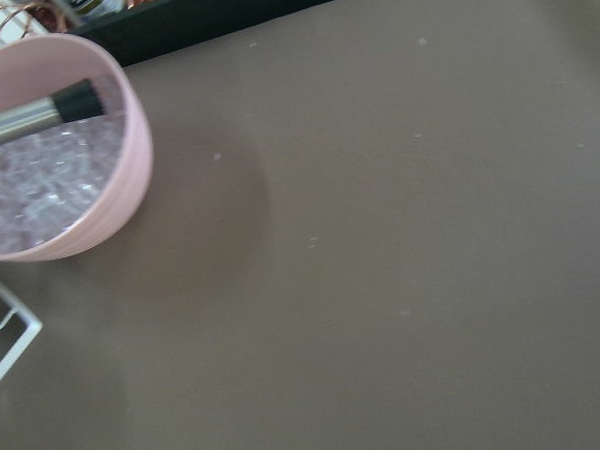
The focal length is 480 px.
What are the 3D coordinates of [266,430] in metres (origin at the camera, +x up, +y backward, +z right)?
(-0.147, -0.342, -0.024)

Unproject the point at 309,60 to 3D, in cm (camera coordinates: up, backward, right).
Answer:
(15.0, -44.1, 0.9)

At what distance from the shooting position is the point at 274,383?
1.155 feet

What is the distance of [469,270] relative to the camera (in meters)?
0.351

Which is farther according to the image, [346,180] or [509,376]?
[346,180]

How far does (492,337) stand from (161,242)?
270mm

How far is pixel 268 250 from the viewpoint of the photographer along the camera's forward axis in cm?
38.8

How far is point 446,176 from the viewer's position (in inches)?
14.90

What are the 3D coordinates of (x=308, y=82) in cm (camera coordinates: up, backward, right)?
(12.8, -43.4, 0.8)

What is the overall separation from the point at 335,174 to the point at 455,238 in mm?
108

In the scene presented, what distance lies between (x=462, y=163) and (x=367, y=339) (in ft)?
0.511

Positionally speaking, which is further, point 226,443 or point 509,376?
point 226,443

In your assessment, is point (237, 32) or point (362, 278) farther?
point (237, 32)

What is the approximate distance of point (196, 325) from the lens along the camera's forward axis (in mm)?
380

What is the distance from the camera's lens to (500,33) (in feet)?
1.347

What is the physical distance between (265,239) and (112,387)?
168 millimetres

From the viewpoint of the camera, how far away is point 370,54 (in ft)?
1.411

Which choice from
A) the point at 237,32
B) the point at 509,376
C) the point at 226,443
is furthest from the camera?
the point at 237,32

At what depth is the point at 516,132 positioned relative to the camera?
0.379 m

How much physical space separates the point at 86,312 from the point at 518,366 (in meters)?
0.337

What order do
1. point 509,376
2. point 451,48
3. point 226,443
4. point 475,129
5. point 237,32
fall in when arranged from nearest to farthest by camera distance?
point 509,376 → point 226,443 → point 475,129 → point 451,48 → point 237,32

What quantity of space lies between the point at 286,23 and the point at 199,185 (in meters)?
0.178

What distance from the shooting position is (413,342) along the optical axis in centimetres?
34.2
